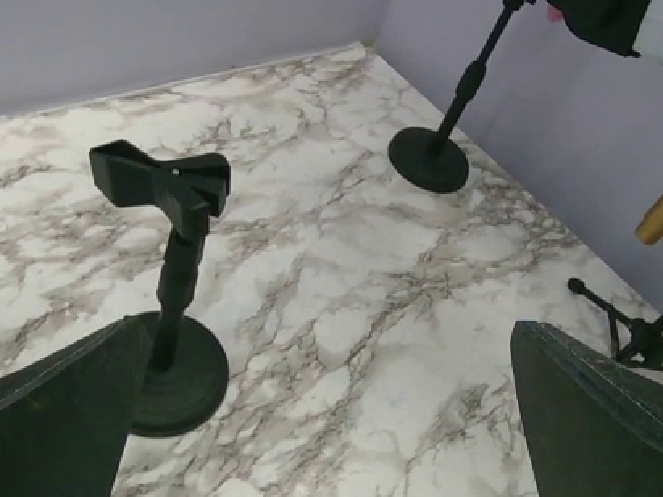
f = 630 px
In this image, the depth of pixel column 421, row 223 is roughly 74.1 cm.
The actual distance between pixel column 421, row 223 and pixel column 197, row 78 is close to 33.0 cm.
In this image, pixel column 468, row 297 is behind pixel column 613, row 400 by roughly 59.0 cm.
